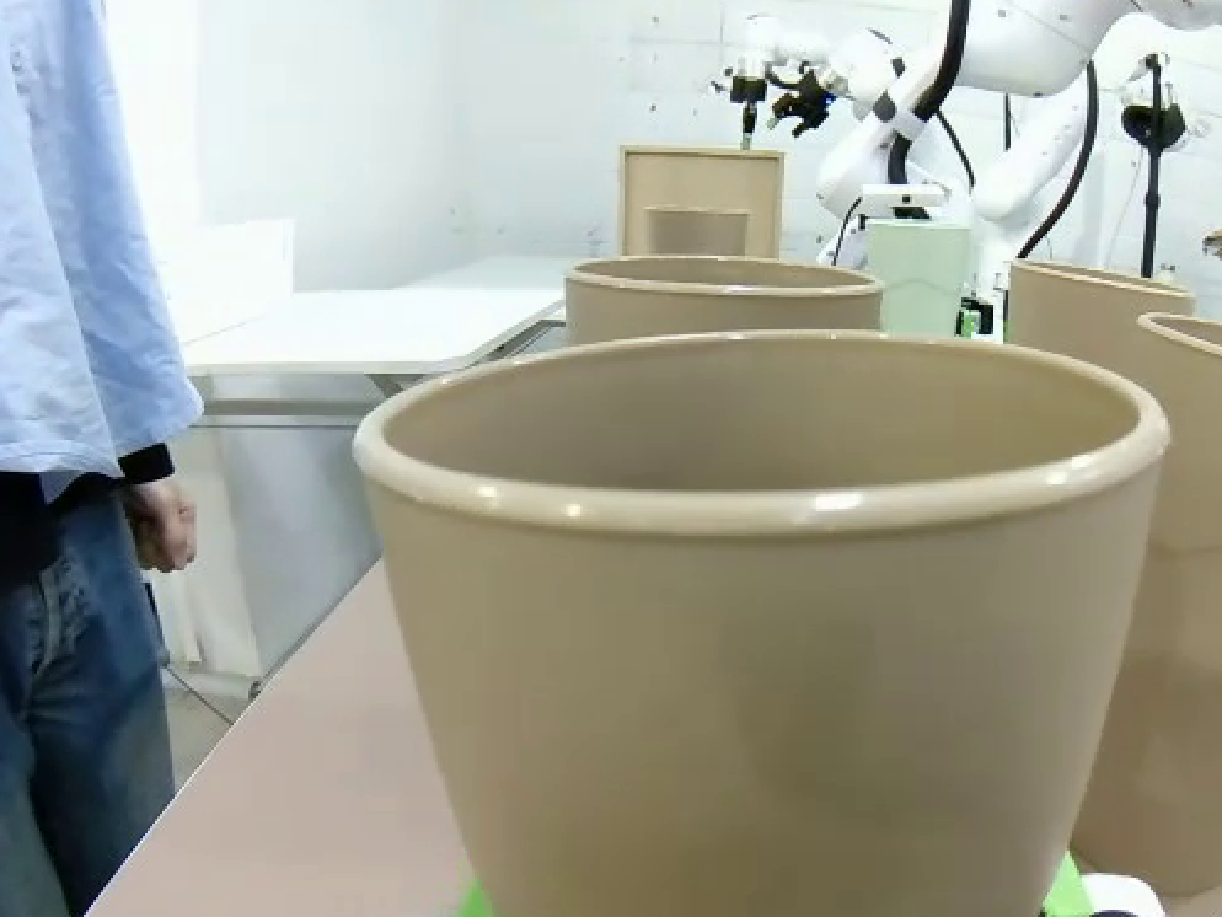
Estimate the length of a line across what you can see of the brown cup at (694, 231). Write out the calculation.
True size: about 8.1 cm
Edges: (647, 231), (746, 231)
Size in pixels = 746 - 647 = 99 px
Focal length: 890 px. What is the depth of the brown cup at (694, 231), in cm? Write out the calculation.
Depth = focal length * true size / size in pixels = 890 * 8.1 / 99 = 72.8 cm
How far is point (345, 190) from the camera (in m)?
2.222
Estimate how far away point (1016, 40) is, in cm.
74.2
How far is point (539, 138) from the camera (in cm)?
324.0
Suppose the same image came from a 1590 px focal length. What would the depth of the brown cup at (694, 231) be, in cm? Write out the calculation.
Depth = focal length * true size / size in pixels = 1590 * 8.1 / 99 = 130.1 cm
